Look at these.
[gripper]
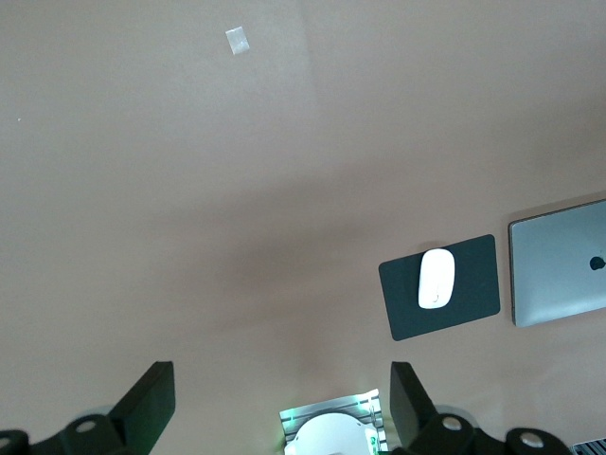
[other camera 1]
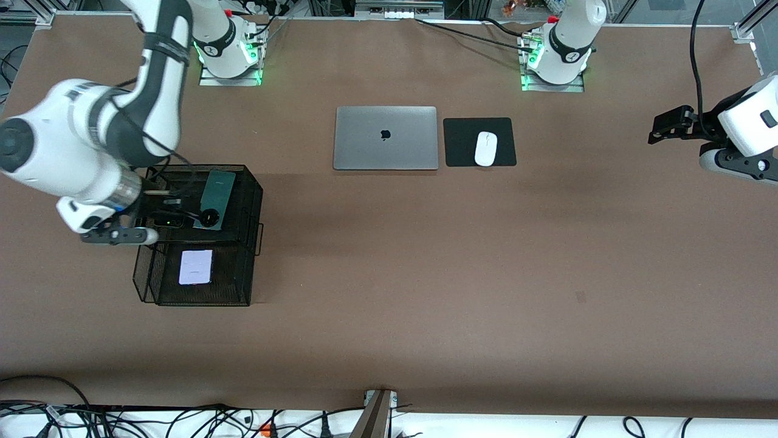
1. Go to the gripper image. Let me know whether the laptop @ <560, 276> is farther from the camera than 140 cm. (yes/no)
no
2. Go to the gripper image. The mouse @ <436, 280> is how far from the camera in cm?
62.2
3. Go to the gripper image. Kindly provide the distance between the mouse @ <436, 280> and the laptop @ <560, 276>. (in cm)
23.4
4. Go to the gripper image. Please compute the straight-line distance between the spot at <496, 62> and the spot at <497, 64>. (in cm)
0.4
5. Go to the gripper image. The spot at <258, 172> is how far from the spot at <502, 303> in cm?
49.8
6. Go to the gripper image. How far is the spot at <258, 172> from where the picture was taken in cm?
55.8
